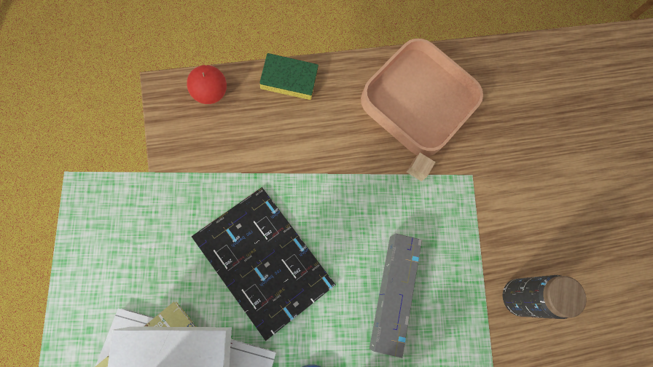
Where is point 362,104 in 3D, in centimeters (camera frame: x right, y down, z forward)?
(6.4, -14.0, 79.1)

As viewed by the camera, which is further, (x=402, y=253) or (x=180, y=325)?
(x=402, y=253)

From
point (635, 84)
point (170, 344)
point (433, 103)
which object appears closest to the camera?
point (170, 344)

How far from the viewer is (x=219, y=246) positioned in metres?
0.697

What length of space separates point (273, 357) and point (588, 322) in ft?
1.699

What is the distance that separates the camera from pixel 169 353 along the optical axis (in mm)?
562

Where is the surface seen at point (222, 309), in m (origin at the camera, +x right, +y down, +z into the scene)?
(-0.159, 0.193, 0.683)

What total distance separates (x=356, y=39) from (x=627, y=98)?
1042 mm

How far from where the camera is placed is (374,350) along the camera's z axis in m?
0.653

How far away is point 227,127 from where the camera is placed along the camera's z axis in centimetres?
75.9

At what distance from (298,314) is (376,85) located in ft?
1.369

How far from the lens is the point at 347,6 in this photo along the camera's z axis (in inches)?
68.54

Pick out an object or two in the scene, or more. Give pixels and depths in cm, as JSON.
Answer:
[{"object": "tray", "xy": [421, 97], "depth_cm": 80.9}, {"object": "jar", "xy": [544, 297], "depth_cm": 61.8}, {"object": "box", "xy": [396, 296], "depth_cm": 67.6}, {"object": "sponge", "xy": [288, 76], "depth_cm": 76.8}]

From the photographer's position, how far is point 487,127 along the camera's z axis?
811mm

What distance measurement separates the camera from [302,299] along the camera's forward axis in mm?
690

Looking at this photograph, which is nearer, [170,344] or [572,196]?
[170,344]

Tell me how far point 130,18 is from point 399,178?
52.90 inches

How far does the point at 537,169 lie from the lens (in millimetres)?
800
